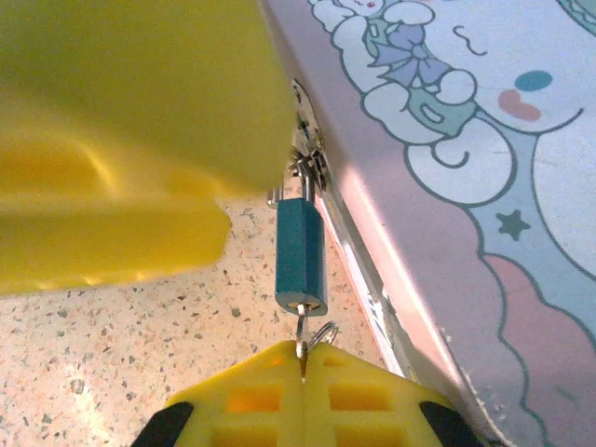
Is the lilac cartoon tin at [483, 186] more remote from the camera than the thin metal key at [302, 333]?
no
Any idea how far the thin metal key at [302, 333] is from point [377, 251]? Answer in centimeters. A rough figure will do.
3
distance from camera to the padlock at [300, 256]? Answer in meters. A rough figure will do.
0.09
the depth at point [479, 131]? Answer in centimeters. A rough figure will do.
8
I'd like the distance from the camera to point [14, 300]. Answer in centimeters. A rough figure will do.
15
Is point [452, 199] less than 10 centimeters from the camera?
yes
